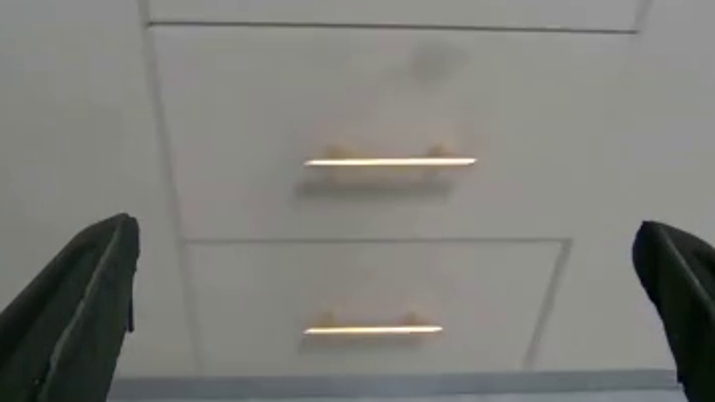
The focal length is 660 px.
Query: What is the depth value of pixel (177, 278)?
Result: Approximately 0.665 m.
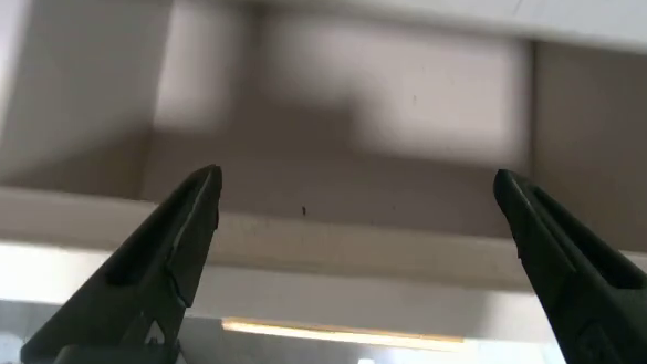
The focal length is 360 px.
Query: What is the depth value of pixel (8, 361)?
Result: Approximately 0.315 m.
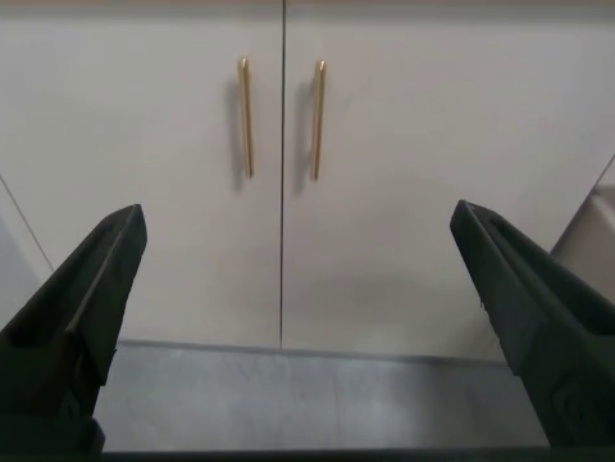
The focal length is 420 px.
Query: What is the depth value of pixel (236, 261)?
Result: Approximately 0.645 m.
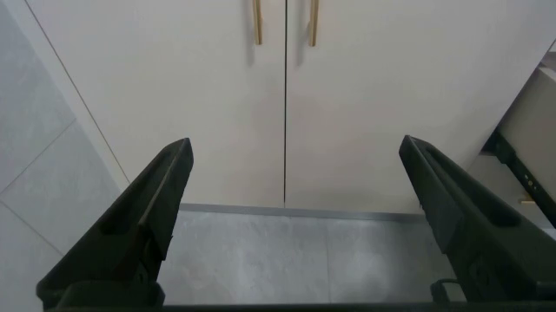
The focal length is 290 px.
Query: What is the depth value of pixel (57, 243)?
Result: Approximately 0.536 m.
